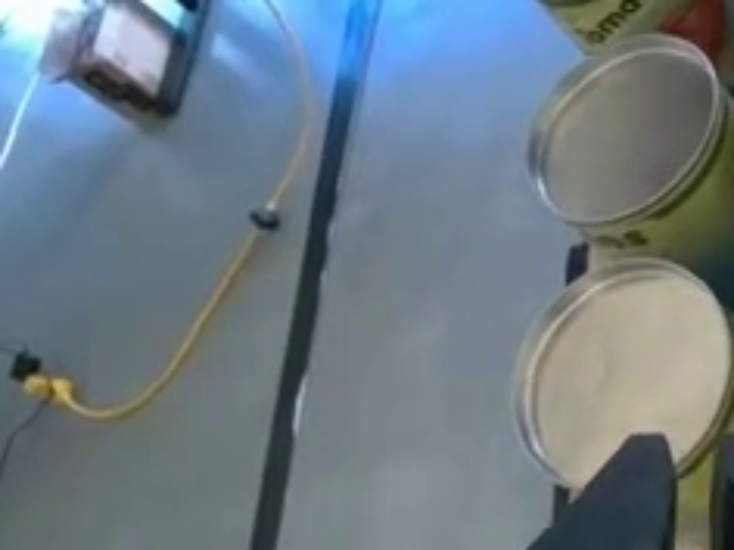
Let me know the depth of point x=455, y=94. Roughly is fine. About 84 inches.
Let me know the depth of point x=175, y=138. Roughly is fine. About 111 inches.
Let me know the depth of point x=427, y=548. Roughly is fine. About 65 inches.
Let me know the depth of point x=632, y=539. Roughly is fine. About 3 inches.
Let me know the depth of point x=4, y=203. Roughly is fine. About 129 inches.
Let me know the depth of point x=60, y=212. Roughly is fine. About 120 inches.
